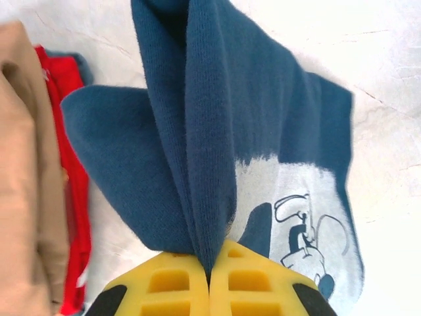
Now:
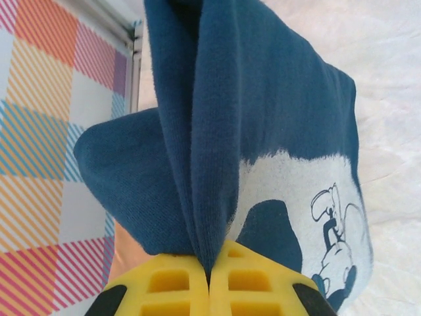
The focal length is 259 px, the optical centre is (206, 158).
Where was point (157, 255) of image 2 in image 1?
on the gripper
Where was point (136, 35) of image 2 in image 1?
out of view
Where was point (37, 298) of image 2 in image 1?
out of view
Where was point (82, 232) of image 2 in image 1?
out of view
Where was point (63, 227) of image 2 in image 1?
out of view
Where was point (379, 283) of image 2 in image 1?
hidden
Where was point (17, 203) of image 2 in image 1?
out of view
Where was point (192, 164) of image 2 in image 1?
moved
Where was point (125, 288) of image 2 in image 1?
on the gripper
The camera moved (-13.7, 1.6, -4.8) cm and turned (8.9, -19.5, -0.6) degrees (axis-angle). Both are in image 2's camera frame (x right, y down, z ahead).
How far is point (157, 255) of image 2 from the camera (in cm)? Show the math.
In image 1: it moves with the camera, so can't triangulate
Estimated depth ~ 8.0 cm
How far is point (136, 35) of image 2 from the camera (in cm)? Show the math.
In image 1: out of view, so can't triangulate
Estimated depth ~ 48.8 cm
